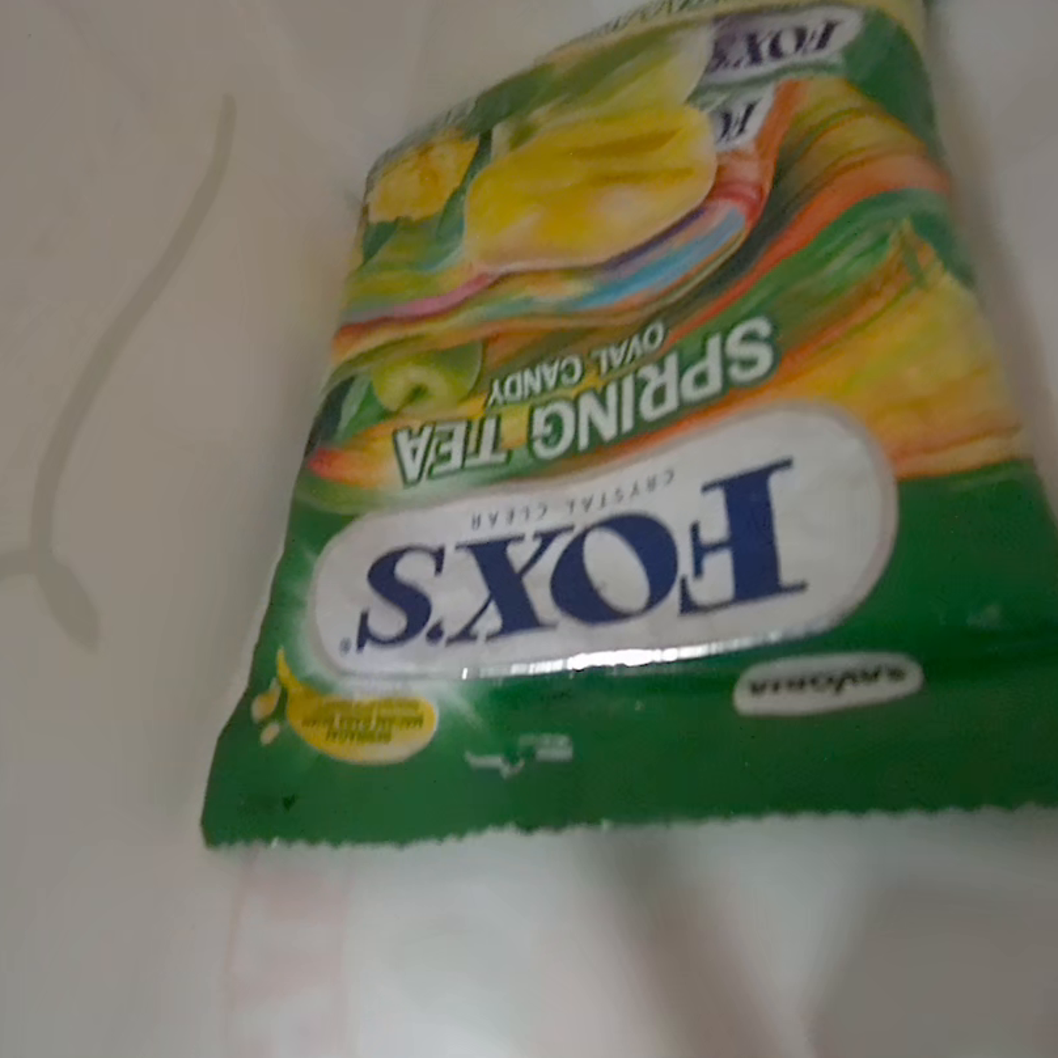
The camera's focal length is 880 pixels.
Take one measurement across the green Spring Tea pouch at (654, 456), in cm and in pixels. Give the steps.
Actual size ≈ 14.3 cm
Edge pixels: (630, 13), (674, 820)
Size in pixels = √((674 − 630)² + (820 − 13)²) = 808 px
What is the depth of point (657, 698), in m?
0.130
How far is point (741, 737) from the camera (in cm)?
12.3
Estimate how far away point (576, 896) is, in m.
0.142
